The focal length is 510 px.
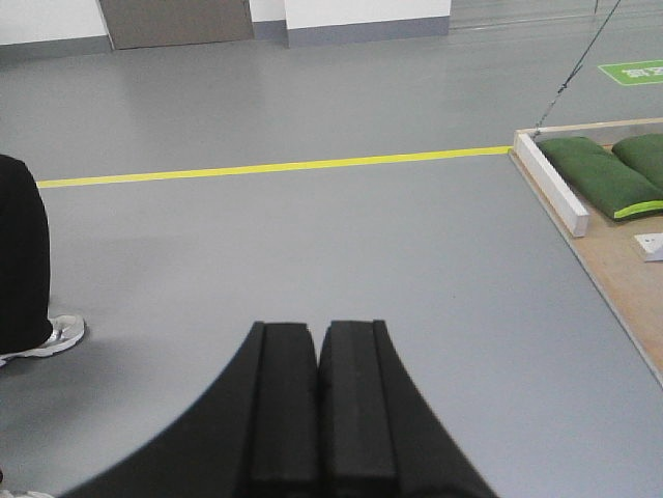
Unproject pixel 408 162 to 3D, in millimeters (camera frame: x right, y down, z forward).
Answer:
(338, -238, 1922)

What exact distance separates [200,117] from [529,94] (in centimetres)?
150.9

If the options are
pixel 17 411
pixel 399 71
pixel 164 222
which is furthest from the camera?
pixel 399 71

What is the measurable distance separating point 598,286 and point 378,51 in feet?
6.678

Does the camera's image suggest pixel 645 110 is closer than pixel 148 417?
No

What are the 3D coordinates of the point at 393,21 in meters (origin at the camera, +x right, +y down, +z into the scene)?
(0.441, -1.204, 3.039)

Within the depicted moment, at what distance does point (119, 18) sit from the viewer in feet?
10.838

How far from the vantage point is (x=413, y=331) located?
1261 millimetres

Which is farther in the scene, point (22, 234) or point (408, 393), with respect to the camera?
point (22, 234)

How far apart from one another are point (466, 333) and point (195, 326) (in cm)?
68.5

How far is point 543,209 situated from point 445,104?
2.826ft

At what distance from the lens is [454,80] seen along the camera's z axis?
2512 mm

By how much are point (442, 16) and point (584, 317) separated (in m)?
2.287

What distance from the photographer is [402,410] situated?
0.104 m

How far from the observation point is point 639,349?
3.775ft

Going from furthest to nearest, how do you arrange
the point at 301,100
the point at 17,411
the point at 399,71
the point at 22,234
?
1. the point at 399,71
2. the point at 301,100
3. the point at 17,411
4. the point at 22,234

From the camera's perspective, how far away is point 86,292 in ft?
4.903

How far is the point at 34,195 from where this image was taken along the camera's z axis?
1.114 metres

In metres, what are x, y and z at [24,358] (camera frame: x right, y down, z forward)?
(-0.745, 0.336, 1.312)

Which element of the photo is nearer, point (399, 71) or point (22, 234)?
point (22, 234)

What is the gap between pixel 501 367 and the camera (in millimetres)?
1155

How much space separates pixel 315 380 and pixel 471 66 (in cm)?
276.8

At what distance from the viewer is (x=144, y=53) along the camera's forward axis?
3.337 metres
